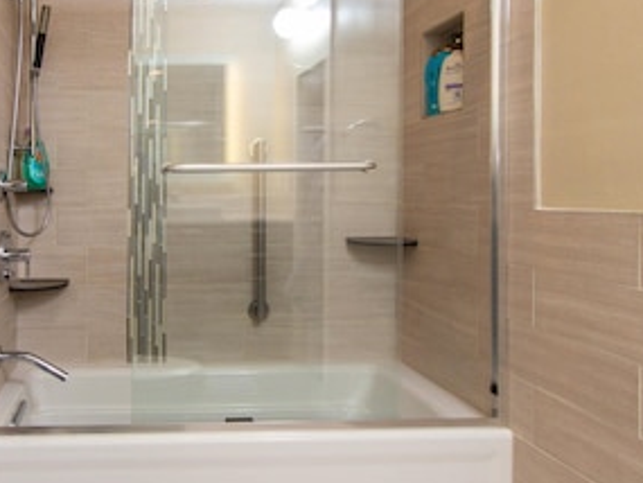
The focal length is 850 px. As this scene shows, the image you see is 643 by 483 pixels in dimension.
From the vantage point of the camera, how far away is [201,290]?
7.67 ft

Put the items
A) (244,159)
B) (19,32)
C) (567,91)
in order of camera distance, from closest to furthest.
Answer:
(567,91), (244,159), (19,32)

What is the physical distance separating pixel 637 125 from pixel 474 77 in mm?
752

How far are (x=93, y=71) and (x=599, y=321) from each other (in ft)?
6.81

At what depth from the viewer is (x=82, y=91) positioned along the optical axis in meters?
3.05

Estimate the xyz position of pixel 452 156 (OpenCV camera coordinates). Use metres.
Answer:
(0.35, -0.23, 2.28)

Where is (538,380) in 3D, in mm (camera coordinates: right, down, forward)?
(495, 316, 1911)

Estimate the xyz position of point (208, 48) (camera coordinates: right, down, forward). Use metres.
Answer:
(-0.30, -0.51, 2.31)

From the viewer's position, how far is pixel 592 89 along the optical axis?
5.58 feet

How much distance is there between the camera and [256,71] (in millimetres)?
2315

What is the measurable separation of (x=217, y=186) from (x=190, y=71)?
0.31 metres

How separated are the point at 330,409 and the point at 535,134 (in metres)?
0.87

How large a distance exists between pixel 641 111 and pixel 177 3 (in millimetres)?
1300

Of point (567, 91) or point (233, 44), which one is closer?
point (567, 91)

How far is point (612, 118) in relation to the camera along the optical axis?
162cm

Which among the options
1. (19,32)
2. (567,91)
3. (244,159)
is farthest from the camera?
(19,32)

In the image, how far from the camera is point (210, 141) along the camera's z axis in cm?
230

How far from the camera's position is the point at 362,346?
2.39m

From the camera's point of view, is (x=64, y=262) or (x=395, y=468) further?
(x=64, y=262)

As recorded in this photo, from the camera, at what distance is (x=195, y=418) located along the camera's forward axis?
2.18m

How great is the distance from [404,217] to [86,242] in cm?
119

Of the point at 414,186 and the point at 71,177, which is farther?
the point at 71,177

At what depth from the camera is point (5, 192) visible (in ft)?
8.35
